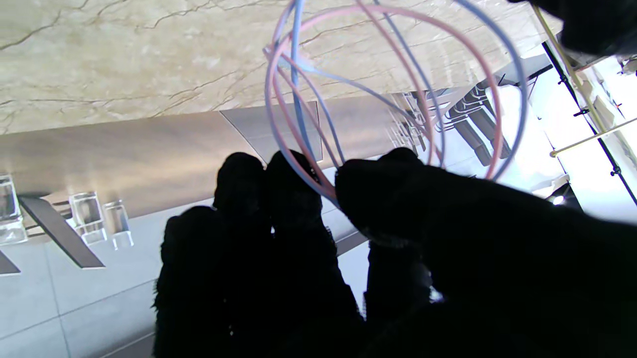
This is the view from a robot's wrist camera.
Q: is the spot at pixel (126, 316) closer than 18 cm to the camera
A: No
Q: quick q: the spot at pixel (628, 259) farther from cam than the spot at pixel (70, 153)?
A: No
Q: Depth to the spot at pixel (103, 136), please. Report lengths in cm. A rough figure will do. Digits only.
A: 37
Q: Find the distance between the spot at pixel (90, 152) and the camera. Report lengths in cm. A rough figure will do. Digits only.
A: 36
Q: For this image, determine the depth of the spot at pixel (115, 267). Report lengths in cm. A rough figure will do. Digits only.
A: 34
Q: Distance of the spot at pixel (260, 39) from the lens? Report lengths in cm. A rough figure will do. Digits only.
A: 32
